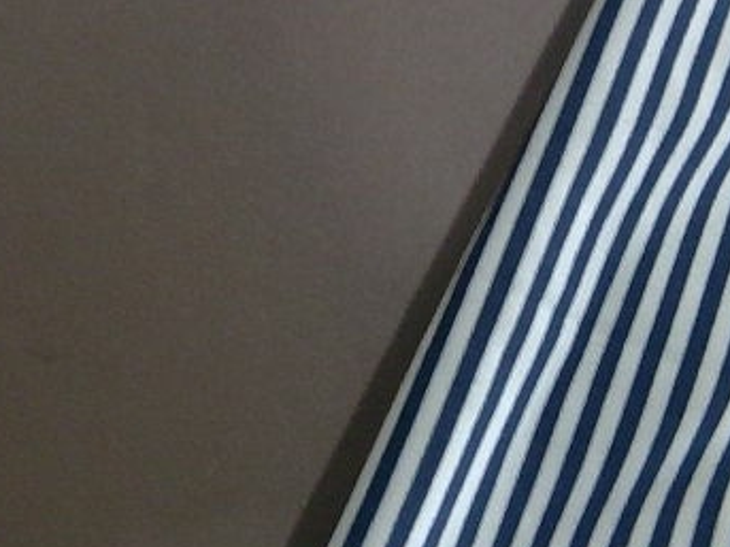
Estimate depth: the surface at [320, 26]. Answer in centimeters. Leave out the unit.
16.4
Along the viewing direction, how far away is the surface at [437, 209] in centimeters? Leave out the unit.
16.8
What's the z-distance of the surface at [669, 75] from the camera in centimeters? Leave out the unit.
16.8
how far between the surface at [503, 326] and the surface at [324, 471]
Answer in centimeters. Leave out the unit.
3.8
